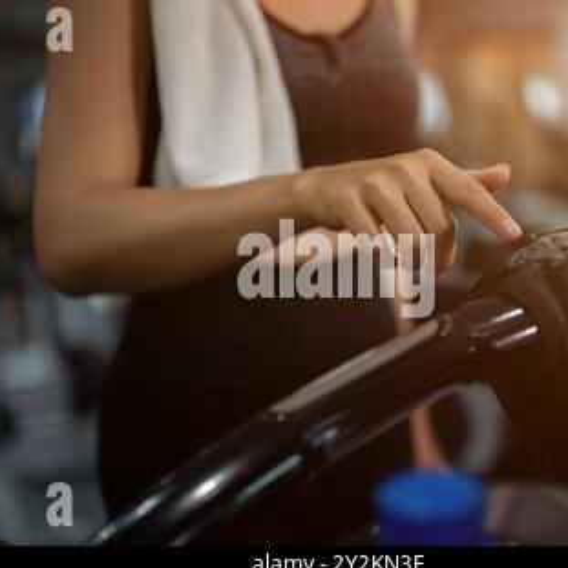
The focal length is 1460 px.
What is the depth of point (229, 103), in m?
0.77
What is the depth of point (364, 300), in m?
0.90
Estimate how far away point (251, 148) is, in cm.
79.3
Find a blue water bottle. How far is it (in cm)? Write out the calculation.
Pixel: (431, 510)
Endpoints: (375, 504), (484, 512)
Span in the image = sqrt((484 - 375)^2 + (512 - 504)^2) = 109 px
Physical span ≈ 7.0 cm
Distance from the camera = focal length * physical span / span in the image = 1460 * 7.0 / 109 = 93.8 cm
